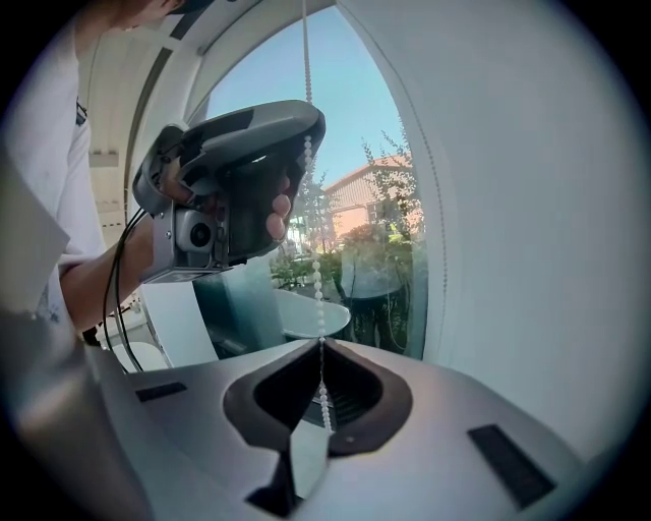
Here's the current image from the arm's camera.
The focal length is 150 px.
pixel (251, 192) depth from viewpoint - 12.1 centimetres
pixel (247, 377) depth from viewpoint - 4.2 centimetres
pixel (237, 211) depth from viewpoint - 12.5 centimetres
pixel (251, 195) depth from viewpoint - 12.1 centimetres
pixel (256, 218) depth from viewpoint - 12.5 centimetres
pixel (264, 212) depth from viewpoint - 12.4 centimetres
